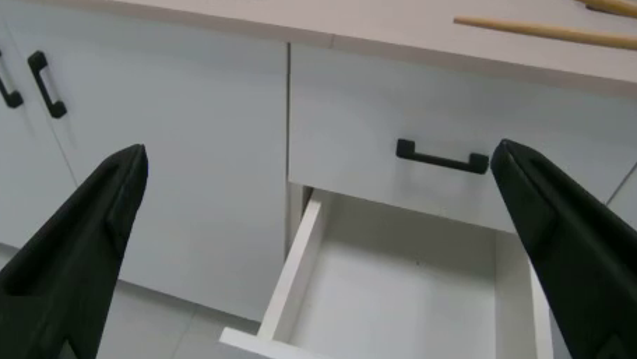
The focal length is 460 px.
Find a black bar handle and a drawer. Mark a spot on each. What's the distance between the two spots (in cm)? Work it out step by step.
Black bar handle: at (14, 101), depth: about 67.7 cm
Drawer: at (408, 314), depth: about 69.4 cm
Offset across the image: about 66.6 cm
Depth offset = 69.4 - 67.7 = 1.7 cm
Straight-line distance = sqrt(offset across the image^2 + depth offset^2) = sqrt(66.6^2 + 1.7^2) = 66.6 cm
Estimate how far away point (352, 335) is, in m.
0.672
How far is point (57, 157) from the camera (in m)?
0.756
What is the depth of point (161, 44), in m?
0.537
